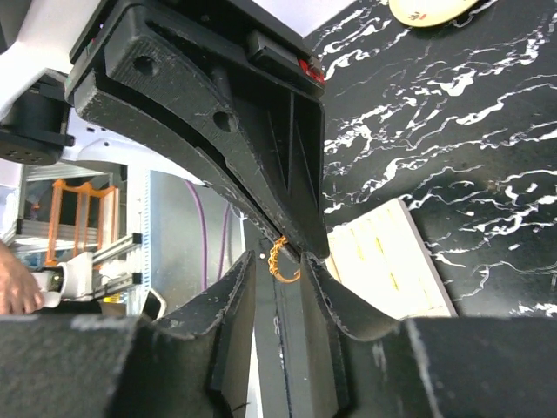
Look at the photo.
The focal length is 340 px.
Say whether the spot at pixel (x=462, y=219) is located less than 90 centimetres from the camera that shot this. yes
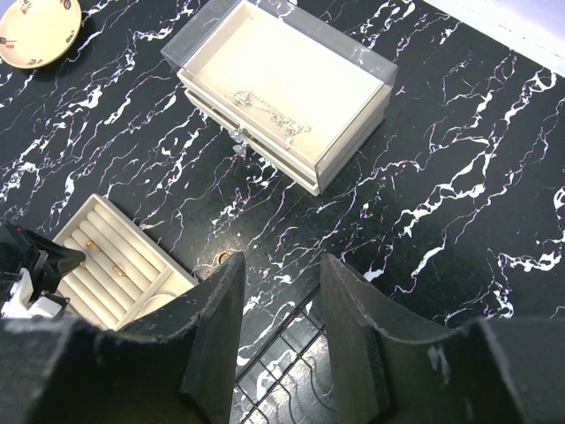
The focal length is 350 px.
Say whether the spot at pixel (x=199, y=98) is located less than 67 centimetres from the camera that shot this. yes
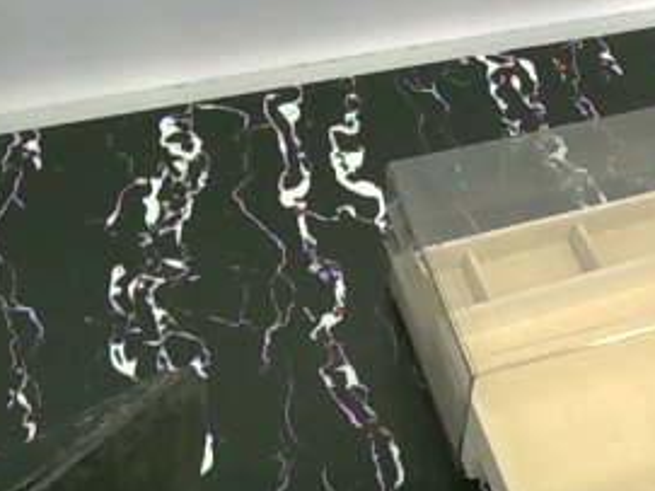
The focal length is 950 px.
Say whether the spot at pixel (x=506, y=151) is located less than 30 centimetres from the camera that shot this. no
